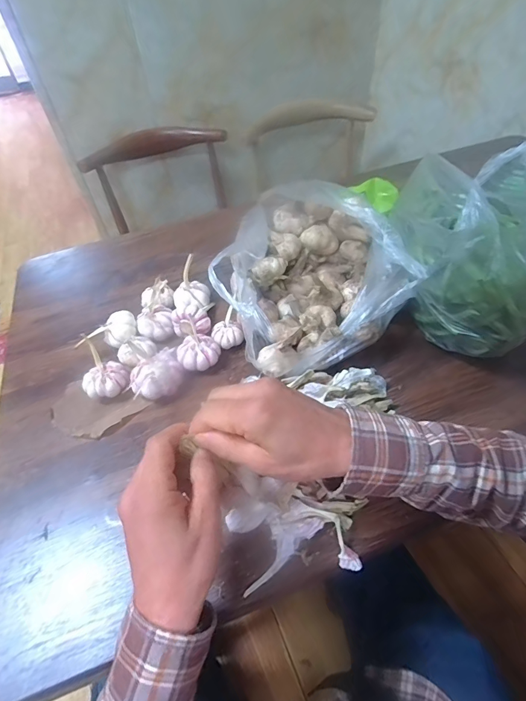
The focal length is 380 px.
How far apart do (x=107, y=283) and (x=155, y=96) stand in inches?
33.43

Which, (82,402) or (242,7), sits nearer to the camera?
(82,402)

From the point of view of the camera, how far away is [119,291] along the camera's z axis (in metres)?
0.657

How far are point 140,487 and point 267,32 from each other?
57.04 inches

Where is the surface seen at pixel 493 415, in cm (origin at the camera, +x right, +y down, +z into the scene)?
(27.1, 7.6, 44.1)

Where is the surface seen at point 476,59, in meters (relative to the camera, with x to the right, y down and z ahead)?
(0.592, -0.807, 1.041)

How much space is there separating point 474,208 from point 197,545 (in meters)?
0.358

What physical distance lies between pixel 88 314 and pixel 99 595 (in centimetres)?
42.0

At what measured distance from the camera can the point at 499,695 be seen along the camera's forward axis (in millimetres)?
416

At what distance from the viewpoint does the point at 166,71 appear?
1164 mm

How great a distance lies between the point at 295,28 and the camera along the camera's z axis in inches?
47.09

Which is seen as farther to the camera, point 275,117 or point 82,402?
point 275,117

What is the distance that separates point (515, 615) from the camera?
91.2 centimetres

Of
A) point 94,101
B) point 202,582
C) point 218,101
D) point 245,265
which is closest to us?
point 202,582

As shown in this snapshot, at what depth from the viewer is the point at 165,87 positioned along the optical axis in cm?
118.7

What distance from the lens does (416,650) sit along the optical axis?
45.6 centimetres

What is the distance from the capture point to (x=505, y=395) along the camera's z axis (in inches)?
17.95

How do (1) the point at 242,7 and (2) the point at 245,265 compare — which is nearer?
(2) the point at 245,265

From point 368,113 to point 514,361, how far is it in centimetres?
104.9

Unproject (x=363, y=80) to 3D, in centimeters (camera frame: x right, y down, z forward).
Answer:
(36.5, -98.1, 136.4)

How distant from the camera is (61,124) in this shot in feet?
3.683

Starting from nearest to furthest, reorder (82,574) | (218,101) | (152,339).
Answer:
1. (82,574)
2. (152,339)
3. (218,101)

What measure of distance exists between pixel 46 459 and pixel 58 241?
2.341 meters
